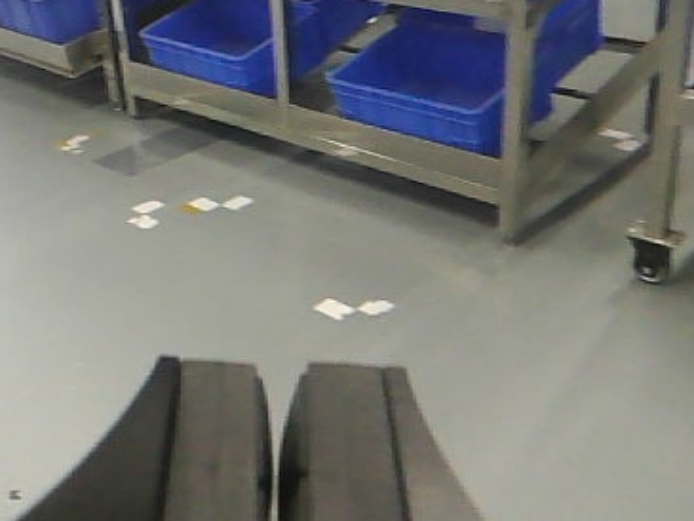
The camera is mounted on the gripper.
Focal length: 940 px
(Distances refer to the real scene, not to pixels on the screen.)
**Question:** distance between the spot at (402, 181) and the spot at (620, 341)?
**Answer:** 0.74 m

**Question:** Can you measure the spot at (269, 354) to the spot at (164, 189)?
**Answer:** 0.75 m

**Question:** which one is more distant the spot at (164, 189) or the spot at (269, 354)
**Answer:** The spot at (164, 189)

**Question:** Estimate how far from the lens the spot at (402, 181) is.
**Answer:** 2.25 m

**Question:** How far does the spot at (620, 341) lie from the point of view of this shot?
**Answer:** 1.66 m

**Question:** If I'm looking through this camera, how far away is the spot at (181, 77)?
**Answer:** 2.43 m

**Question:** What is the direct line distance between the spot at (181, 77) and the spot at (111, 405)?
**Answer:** 1.16 m

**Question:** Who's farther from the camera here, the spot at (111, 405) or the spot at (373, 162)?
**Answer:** The spot at (373, 162)

